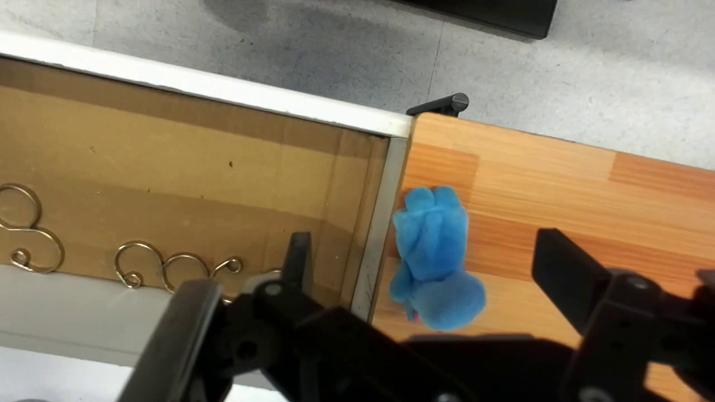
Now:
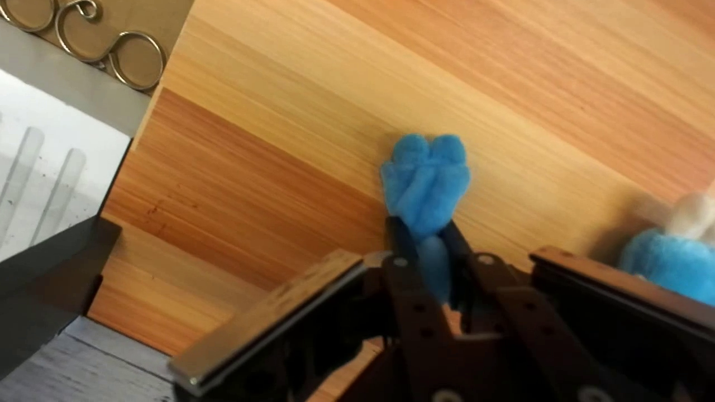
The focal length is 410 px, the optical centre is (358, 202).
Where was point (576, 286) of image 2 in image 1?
on the gripper
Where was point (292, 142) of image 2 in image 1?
hidden
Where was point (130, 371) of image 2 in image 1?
out of view
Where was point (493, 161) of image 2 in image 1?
hidden
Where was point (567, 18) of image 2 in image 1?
[631, 224]
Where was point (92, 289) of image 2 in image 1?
out of view
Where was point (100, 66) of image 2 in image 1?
hidden
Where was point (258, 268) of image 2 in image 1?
out of view
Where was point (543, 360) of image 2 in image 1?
on the gripper
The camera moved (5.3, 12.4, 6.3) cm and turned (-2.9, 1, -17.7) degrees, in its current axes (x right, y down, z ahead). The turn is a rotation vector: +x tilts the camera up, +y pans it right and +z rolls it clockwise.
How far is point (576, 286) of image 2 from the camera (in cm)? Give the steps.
Same point in image 1: it moves with the camera, so can't triangulate
Estimated depth ≈ 11.6 cm
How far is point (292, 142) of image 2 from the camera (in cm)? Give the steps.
Same point in image 1: hidden, so can't triangulate
Estimated depth ≈ 18.4 cm
